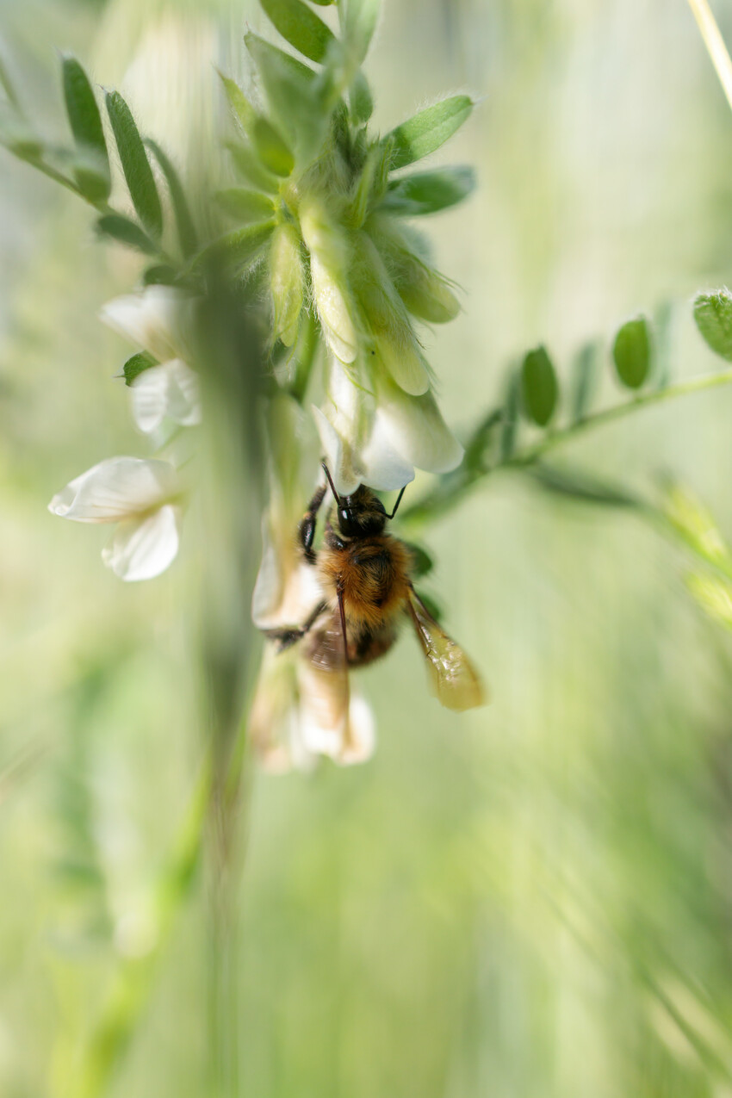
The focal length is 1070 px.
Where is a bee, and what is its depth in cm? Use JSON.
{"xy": [370, 601], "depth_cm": 8.8}
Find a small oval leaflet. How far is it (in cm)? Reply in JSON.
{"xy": [539, 387], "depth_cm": 8.3}
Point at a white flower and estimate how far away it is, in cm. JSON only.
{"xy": [164, 344], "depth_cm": 6.8}
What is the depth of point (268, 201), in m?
0.065
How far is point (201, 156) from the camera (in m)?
0.060
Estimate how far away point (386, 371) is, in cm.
7.0
